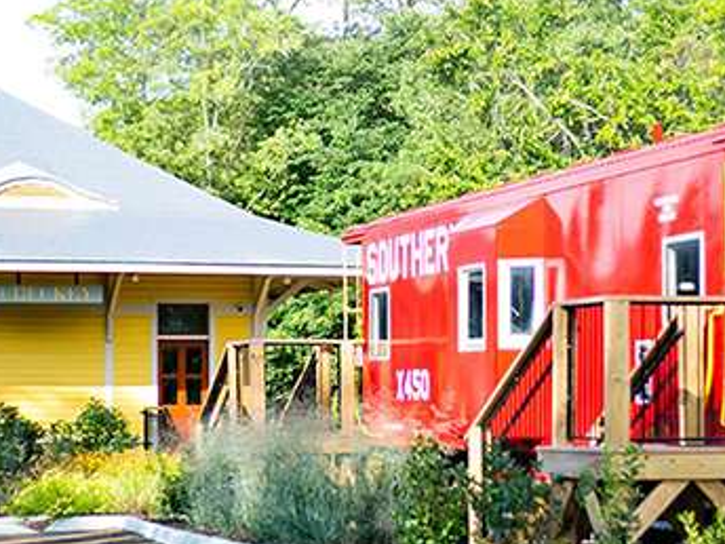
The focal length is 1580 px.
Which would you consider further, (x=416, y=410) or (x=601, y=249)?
(x=416, y=410)

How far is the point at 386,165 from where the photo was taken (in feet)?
131

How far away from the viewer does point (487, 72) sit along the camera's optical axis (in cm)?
3182

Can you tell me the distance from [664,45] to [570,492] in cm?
2859

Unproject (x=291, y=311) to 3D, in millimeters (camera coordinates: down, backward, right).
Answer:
(998, -40636, -1816)

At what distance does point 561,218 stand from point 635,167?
1.83 meters

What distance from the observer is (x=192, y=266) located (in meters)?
26.6

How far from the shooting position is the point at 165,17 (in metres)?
47.0

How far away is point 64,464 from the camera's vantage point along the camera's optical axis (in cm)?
2371

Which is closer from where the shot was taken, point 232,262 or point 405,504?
point 405,504

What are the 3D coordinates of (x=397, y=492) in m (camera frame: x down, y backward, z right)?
(2.03, -14.64, 0.32)

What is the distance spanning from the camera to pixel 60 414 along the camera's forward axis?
27709 millimetres

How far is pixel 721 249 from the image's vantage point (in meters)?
12.9

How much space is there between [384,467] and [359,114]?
3063 cm

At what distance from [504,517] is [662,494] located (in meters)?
1.38

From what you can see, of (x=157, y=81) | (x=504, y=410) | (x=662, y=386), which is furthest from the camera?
(x=157, y=81)

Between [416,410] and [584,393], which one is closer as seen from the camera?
[584,393]

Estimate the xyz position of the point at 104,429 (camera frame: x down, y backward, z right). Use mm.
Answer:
(2567, -25948, -4230)

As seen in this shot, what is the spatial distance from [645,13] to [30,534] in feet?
93.5

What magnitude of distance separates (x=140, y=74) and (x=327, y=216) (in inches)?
410

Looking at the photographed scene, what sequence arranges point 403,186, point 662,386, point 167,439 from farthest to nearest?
point 403,186, point 167,439, point 662,386

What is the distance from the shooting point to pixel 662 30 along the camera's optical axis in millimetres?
40761

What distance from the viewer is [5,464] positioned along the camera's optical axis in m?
22.6
